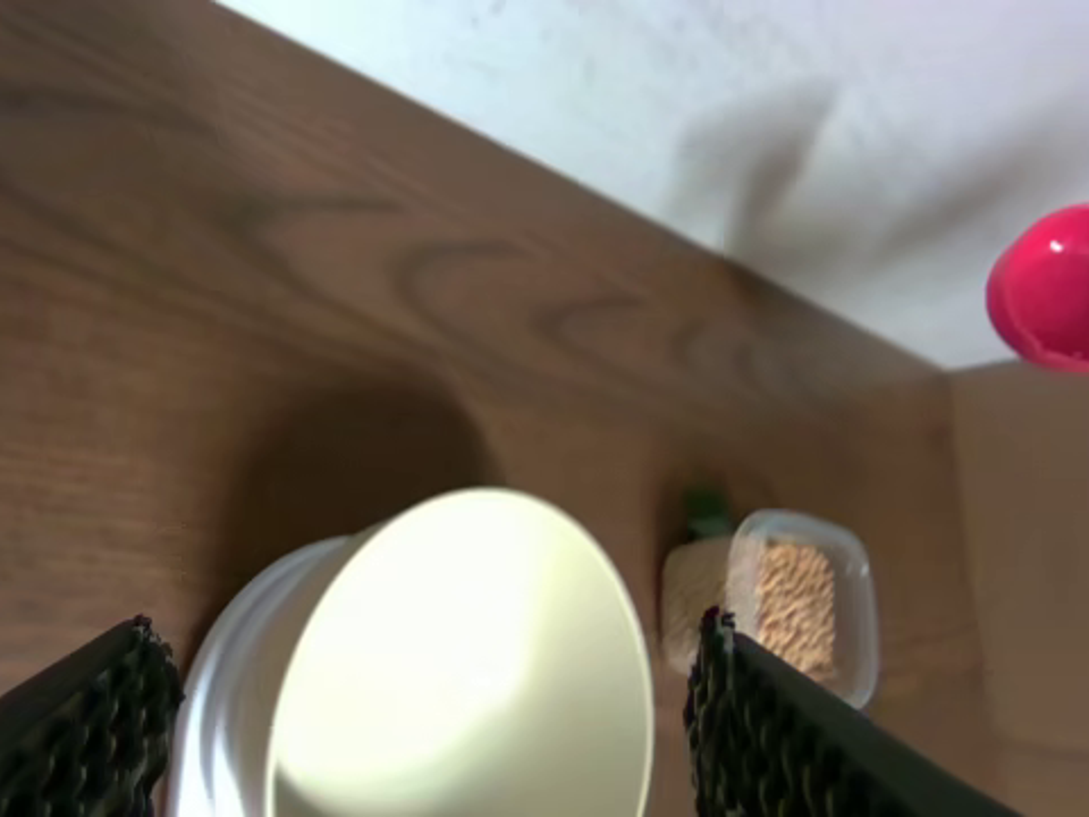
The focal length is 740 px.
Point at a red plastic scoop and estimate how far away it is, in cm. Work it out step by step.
Location: (1076, 273)
Endpoints: (1073, 207), (1073, 371)
Apparent span = 371 - 207 = 164 px
Actual span ≈ 6.5 cm
Depth = focal length * actual span / apparent span = 740 * 6.5 / 164 = 29.3 cm
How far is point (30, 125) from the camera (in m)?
0.281
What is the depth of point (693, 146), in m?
0.451
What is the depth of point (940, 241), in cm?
56.7
